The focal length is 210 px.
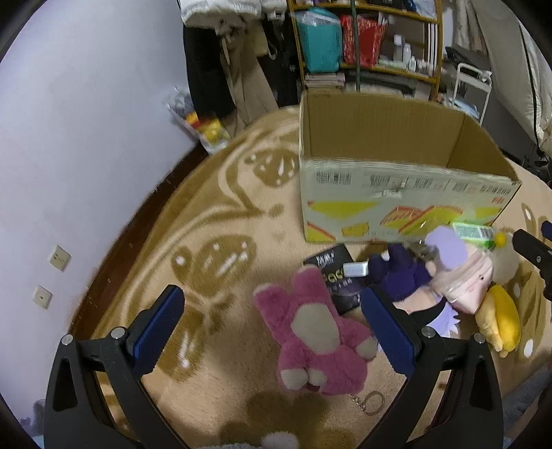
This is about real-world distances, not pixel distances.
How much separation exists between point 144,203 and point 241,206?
2.906 feet

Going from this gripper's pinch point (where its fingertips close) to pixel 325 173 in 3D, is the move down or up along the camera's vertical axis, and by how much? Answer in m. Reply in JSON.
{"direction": "up", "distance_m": 0.071}

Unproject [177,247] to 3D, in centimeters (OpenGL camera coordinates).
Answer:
(-13.2, -2.9, -27.3)

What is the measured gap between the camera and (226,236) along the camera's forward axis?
278mm

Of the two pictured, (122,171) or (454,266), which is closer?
(454,266)

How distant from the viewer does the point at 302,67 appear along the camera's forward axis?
0.808 meters

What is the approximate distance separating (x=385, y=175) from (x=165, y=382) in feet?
0.933

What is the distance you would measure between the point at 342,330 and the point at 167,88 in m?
1.181

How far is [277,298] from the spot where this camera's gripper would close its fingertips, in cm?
4.3

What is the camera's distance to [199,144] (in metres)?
1.169

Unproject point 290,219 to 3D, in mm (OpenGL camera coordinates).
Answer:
(22, 8, -266)

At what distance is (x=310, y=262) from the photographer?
0.200 m

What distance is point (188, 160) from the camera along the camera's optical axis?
1129 millimetres

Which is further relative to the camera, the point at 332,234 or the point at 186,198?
the point at 186,198

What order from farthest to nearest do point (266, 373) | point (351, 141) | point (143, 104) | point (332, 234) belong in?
1. point (143, 104)
2. point (351, 141)
3. point (332, 234)
4. point (266, 373)

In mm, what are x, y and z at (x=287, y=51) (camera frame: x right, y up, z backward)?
(76, 895, -827)

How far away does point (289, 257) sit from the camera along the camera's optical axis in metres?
0.233

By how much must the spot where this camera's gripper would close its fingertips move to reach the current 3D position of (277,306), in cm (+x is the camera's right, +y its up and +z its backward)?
(0.4, -3.0, -3.2)

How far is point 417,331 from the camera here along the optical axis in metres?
0.060

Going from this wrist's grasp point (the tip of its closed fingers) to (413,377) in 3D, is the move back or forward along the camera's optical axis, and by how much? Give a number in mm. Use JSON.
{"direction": "back", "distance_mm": 89}

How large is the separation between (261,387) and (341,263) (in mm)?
142

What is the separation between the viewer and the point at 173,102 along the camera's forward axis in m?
0.810

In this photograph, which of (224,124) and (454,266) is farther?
(224,124)

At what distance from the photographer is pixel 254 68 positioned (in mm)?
794

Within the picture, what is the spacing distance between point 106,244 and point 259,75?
1.083 metres

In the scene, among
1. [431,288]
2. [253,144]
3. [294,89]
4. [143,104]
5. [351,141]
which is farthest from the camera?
[294,89]

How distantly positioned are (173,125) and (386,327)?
3.911 ft
